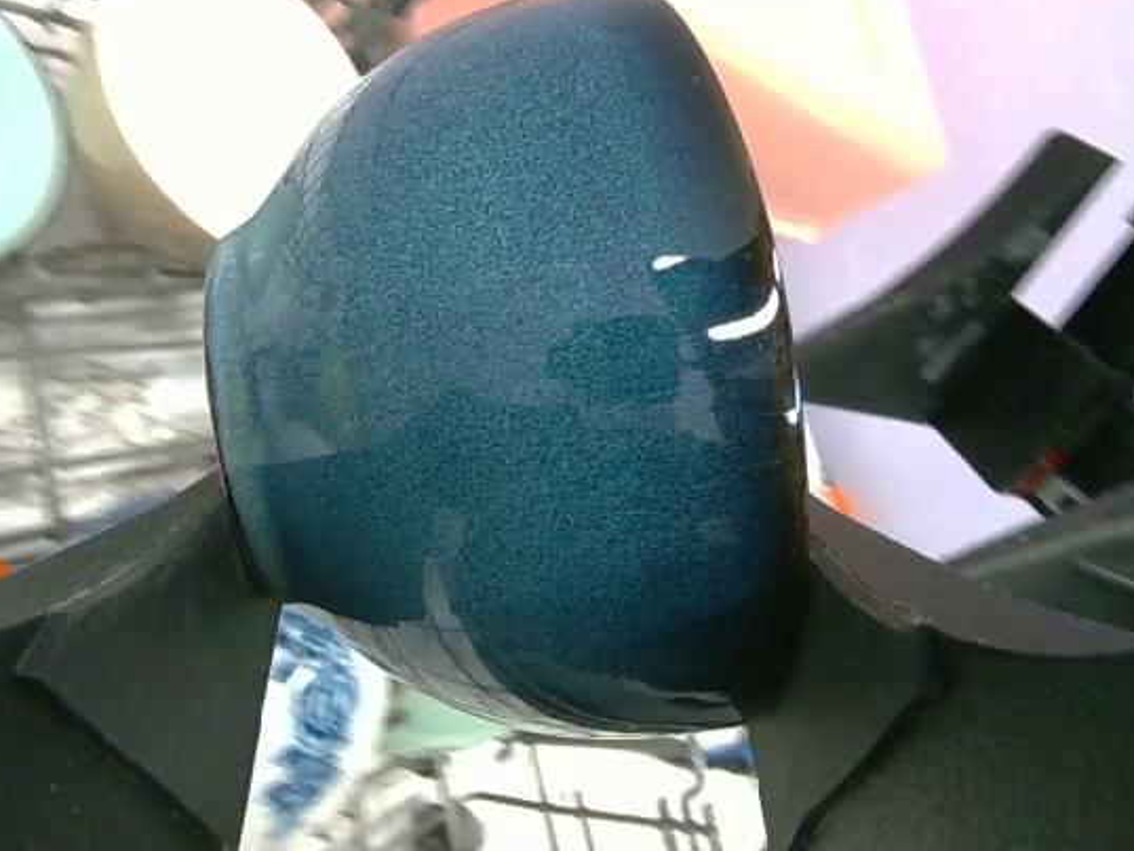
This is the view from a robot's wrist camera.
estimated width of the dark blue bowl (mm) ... 71
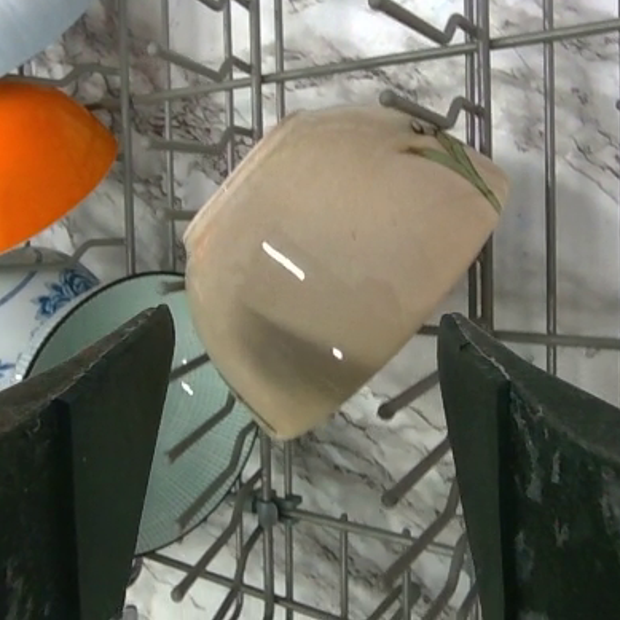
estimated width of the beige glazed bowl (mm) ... 91
